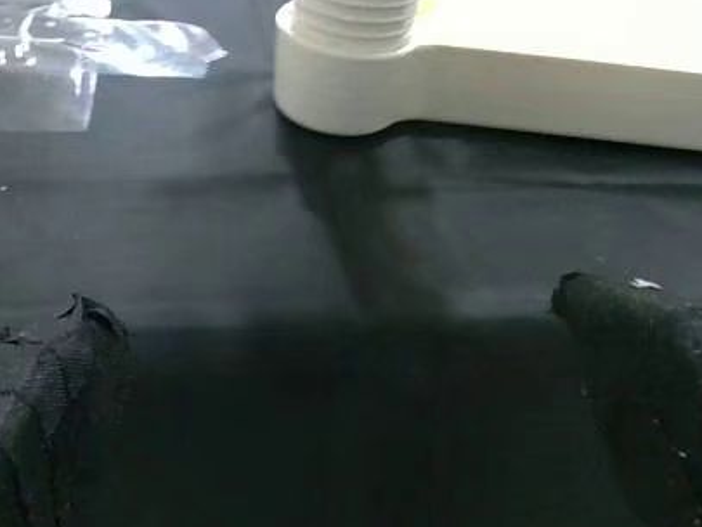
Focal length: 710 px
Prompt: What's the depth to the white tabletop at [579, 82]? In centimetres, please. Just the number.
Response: 30.2

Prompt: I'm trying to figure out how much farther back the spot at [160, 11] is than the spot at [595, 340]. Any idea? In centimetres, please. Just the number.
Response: 25.3

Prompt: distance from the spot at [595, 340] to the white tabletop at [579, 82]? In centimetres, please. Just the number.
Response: 23.2

